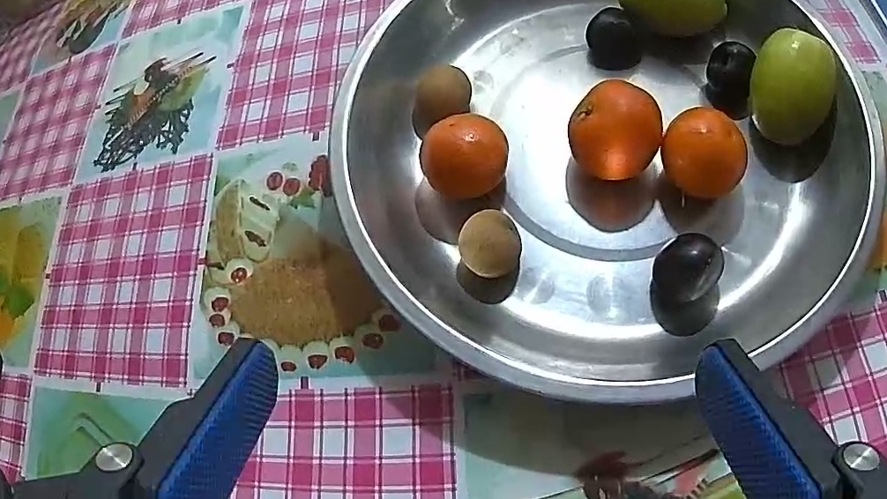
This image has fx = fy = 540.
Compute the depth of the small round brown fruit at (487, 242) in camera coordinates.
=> ~0.207 meters.
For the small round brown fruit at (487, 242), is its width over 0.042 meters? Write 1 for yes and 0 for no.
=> 0
